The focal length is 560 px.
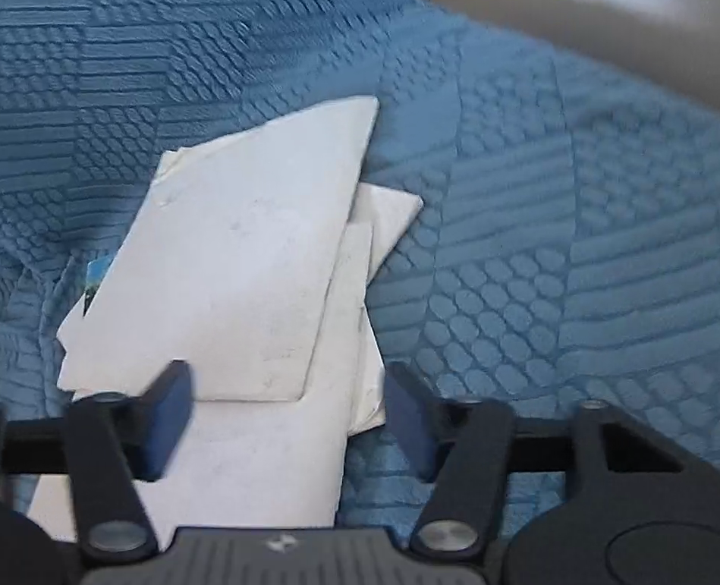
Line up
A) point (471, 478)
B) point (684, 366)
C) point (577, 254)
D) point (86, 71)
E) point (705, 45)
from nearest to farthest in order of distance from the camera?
point (471, 478), point (684, 366), point (577, 254), point (705, 45), point (86, 71)

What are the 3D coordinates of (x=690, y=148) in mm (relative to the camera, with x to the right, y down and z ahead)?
(140, -55, 200)

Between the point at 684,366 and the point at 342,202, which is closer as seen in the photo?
the point at 684,366

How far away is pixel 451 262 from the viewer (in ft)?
0.754

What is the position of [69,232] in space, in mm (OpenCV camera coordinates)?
(-215, -42, 377)

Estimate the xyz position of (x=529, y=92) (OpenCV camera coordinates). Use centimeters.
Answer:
(8.8, -9.9, 26.3)

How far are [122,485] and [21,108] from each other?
0.357 m

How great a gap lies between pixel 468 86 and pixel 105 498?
281 millimetres

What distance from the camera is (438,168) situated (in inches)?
10.36

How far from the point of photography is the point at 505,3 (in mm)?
415

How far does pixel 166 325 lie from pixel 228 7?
232 mm

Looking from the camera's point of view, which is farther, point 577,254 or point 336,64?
point 336,64

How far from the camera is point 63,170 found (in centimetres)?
35.7

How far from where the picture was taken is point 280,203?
286 mm

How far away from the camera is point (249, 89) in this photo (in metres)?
0.387

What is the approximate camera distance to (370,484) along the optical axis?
0.188 metres

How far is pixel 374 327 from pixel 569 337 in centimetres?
8.0

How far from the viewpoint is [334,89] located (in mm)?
346

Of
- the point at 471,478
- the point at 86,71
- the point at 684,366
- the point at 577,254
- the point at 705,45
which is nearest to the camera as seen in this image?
the point at 471,478

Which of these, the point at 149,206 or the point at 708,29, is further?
the point at 149,206

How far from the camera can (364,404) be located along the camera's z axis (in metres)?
0.198

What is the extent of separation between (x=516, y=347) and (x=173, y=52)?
1.005ft

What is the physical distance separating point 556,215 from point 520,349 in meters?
0.061
